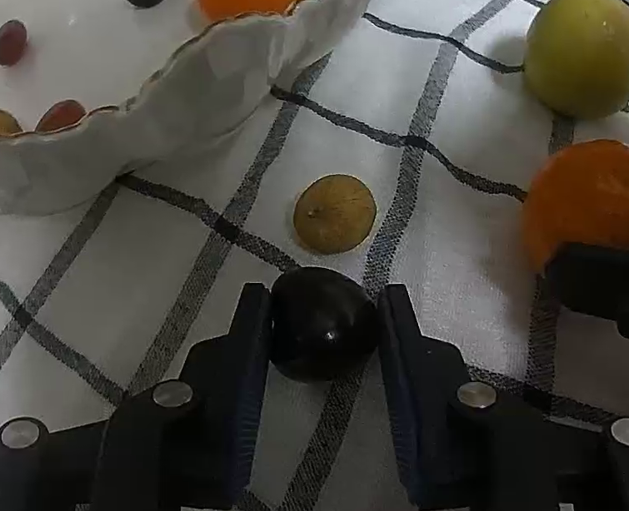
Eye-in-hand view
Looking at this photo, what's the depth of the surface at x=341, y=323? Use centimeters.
I'd estimate 11.8 cm.
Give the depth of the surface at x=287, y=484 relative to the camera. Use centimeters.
Roughly 11.8 cm from the viewpoint.
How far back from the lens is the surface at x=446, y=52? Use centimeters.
19.0 cm from the camera.
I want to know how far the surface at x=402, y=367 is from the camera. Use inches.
It's about 3.7 in away.
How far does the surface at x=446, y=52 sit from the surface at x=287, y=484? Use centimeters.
My estimate is 16.8 cm.
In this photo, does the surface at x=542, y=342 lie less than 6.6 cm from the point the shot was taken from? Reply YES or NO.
NO
